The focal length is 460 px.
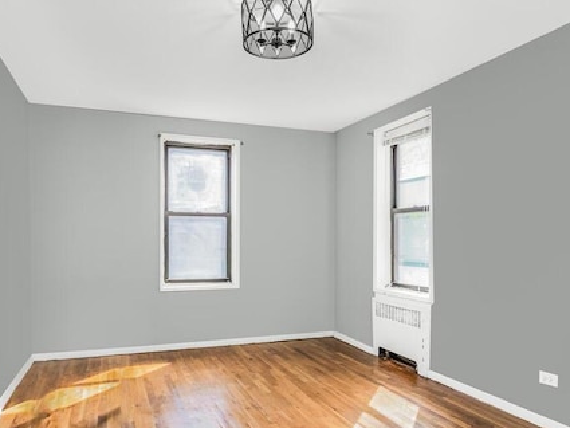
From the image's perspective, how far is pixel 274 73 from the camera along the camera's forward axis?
12.8ft

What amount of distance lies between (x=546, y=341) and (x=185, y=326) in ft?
11.7

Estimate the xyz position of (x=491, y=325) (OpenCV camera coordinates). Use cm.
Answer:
(156, 85, 349)

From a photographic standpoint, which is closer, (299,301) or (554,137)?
(554,137)

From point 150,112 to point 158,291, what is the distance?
1956 mm

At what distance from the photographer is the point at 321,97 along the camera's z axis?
4.54 m

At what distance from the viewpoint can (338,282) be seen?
582 centimetres

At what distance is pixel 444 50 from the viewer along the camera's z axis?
11.3 feet

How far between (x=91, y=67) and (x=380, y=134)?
2878mm

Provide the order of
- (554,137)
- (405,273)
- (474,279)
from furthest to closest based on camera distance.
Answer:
(405,273) > (474,279) > (554,137)

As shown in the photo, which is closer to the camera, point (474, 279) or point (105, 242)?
point (474, 279)

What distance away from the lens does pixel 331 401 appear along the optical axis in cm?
352

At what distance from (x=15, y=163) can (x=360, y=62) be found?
2.99m

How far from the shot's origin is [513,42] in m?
3.29

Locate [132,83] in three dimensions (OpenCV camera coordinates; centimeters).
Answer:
(-135, -114, 412)

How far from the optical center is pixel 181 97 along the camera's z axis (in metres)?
4.51

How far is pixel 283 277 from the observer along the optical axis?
566cm

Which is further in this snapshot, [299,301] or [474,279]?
[299,301]

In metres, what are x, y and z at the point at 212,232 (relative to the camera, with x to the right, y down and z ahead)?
(-0.86, 0.23, 5.49)

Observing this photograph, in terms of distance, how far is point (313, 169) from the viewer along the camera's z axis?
19.3ft

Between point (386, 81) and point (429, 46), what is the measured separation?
0.75 metres

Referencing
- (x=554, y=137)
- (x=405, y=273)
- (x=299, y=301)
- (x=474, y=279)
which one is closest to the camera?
(x=554, y=137)

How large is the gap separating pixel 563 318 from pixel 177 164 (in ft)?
13.3
